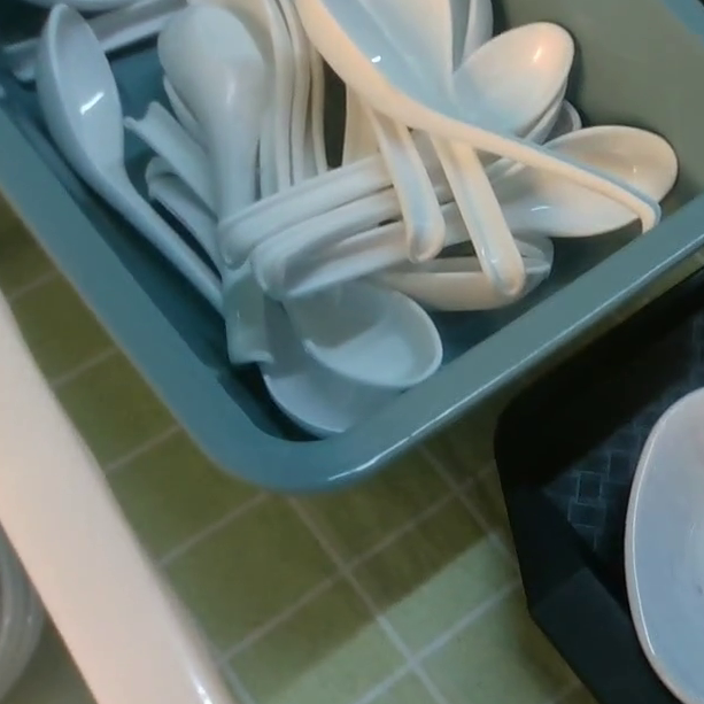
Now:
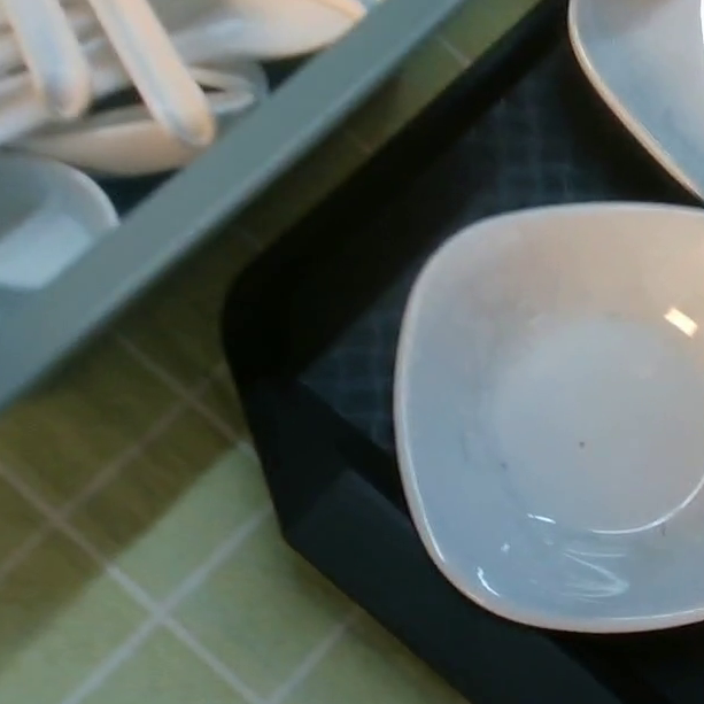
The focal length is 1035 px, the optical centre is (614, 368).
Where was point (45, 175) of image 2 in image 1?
[385, 300]
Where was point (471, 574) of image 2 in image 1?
[673, 672]
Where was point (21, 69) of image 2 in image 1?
[393, 220]
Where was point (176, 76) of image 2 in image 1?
[503, 240]
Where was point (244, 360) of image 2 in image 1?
[508, 467]
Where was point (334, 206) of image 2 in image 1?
[591, 356]
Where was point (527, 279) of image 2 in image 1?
out of view
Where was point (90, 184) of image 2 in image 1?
[420, 312]
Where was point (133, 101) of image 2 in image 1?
[464, 254]
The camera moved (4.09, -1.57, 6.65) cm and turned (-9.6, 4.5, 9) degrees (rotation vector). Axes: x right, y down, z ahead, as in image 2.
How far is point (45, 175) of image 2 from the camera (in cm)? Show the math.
Same point in image 1: (385, 300)
Lens distortion: small
With the camera's turn undone = (385, 300) rotated by (9.6, -4.5, -9) degrees = (270, 165)
Shift in x = 270 - 45 = 225 px
Pixels from centre = 270 - 614 = -344 px
Depth = (focal length * move right - pixels from centre * move ahead) / shift = (1035 * 4.09 - (-344) * 6.65) / 225 = (4233.15 - (-2287.6)) / 225 = 6520.75 / 225 = 29.0 cm
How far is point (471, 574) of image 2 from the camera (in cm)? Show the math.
Same point in image 1: (673, 672)
Lens distortion: small
With the camera's turn undone = (673, 672) rotated by (9.6, -4.5, -9) degrees = (623, 485)
Shift in x = 623 - 471 = 152 px
Pixels from centre = 623 - 614 = 9 px
Depth = (focal length * move right - pixels from centre * move ahead) / shift = (1035 * 4.09 - 9 * 6.65) / 152 = (4233.15 - 59.85) / 152 = 4173.3 / 152 = 27.5 cm
